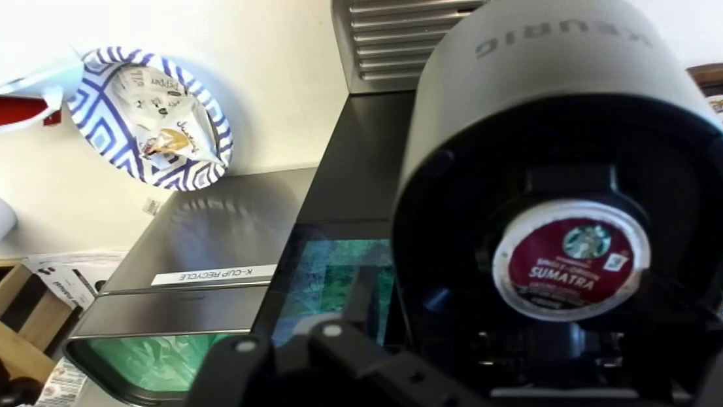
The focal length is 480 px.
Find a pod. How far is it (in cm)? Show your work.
Location: (576, 262)
Endpoints: (491, 260), (649, 260)
Size in pixels = 649 - 491 = 158 px
Physical size: about 5.0 cm
Distance = focal length * physical size / size in pixels = 480 * 5.0 / 158 = 15.2 cm
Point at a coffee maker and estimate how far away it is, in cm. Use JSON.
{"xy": [550, 71], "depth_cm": 13.8}
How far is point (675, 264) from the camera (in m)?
0.177
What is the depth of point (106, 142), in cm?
47.9
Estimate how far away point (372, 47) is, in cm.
38.1
